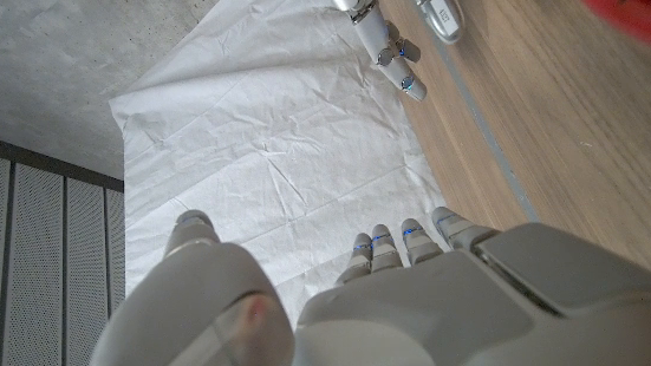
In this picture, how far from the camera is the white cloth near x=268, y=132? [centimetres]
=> 68 cm
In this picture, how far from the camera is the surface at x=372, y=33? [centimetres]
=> 22 cm
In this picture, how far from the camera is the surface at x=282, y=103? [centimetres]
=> 70 cm
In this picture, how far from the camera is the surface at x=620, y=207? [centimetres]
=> 17 cm
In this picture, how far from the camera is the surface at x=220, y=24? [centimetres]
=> 88 cm
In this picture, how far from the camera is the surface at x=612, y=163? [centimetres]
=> 17 cm
